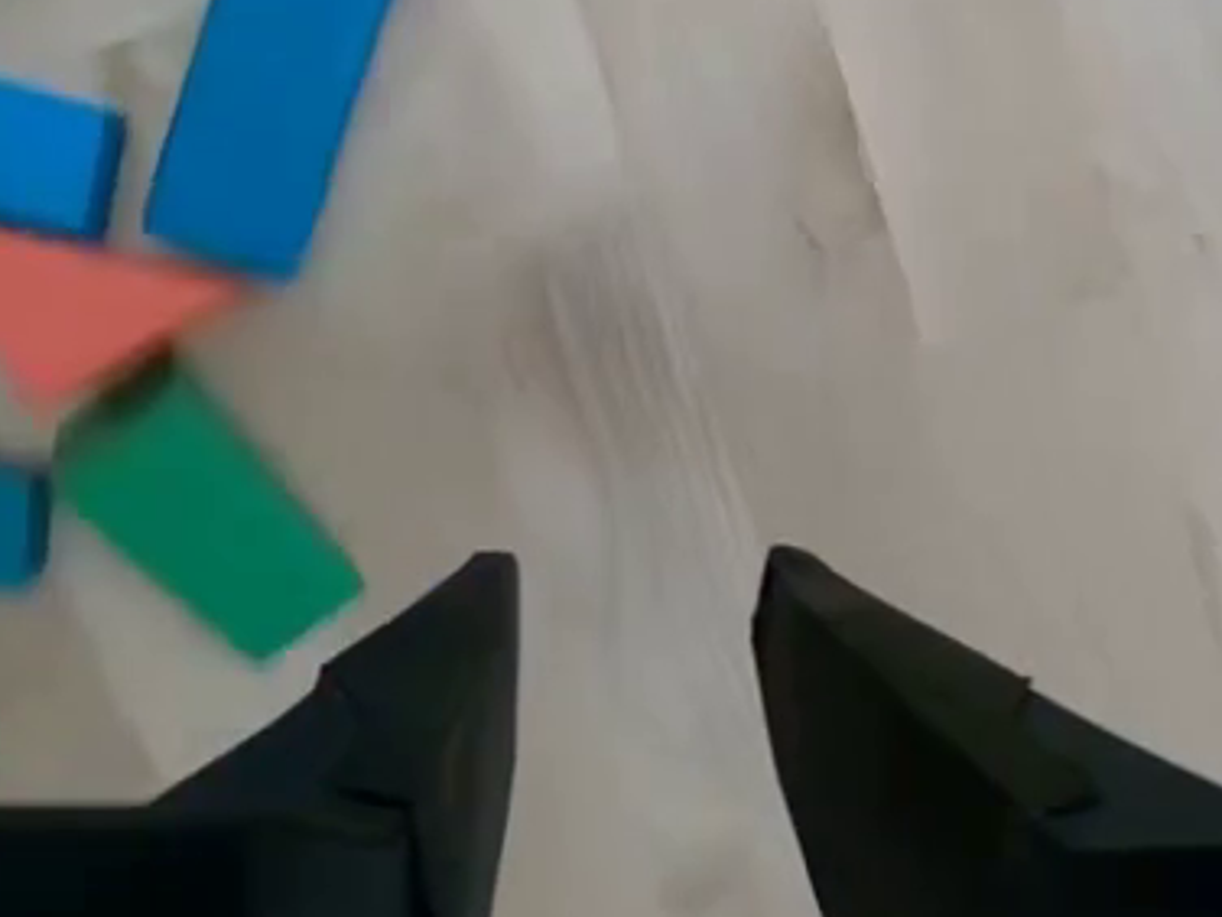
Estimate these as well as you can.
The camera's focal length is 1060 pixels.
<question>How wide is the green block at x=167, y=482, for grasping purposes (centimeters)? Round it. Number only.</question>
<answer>3</answer>
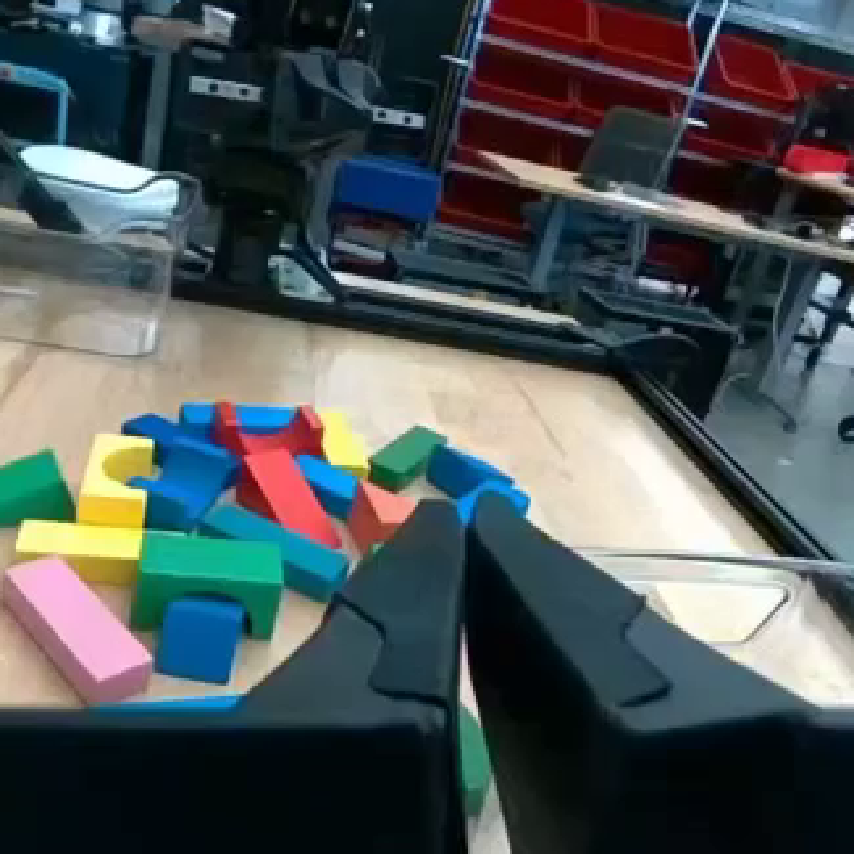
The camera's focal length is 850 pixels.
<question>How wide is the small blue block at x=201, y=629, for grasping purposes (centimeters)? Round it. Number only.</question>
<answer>3</answer>
